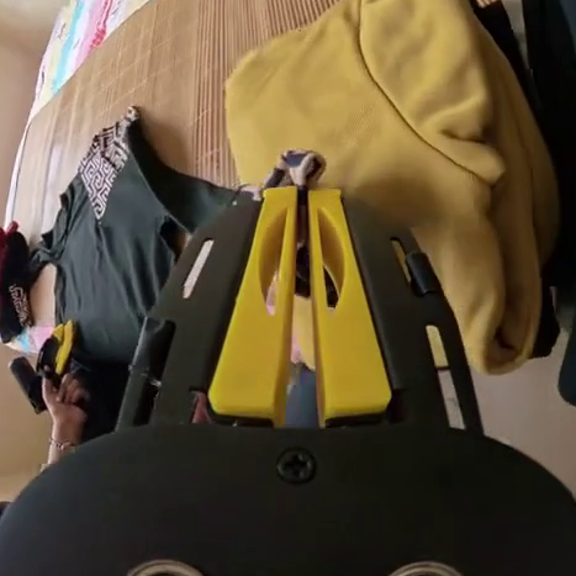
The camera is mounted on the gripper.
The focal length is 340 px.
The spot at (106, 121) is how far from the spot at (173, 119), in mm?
342
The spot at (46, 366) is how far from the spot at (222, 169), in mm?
684
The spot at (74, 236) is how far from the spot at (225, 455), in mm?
996
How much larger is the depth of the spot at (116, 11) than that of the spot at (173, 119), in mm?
284
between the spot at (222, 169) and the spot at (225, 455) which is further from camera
spot at (222, 169)
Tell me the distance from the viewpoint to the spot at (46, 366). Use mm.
763
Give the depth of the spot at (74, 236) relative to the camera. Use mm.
850
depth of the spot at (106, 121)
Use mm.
826
